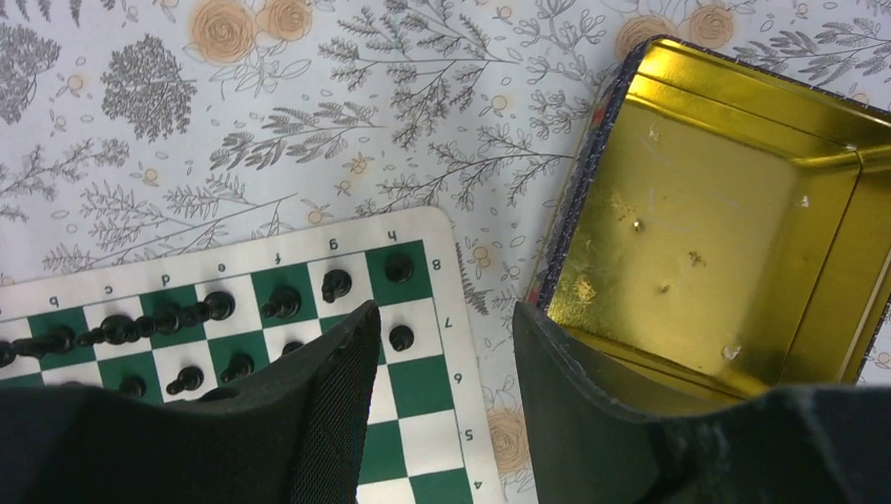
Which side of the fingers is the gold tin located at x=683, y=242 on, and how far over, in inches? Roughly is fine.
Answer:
right by 6 inches
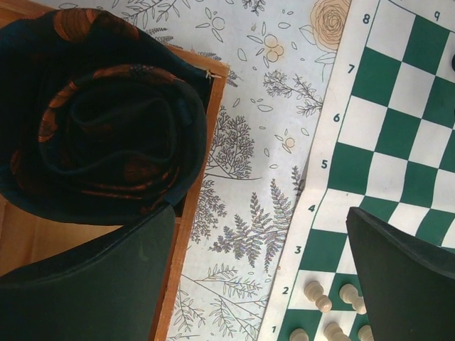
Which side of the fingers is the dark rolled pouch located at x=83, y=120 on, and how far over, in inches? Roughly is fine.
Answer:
left by 3 inches
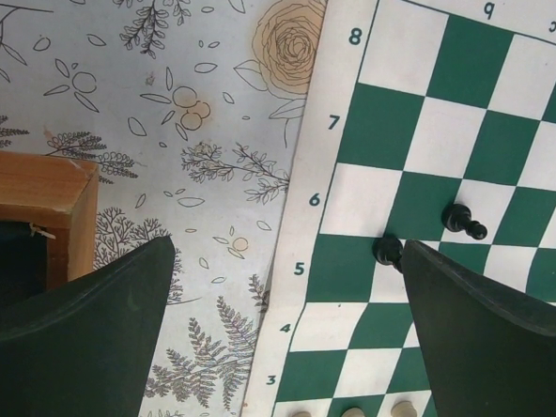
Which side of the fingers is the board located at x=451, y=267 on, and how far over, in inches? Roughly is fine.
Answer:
right by 2 inches
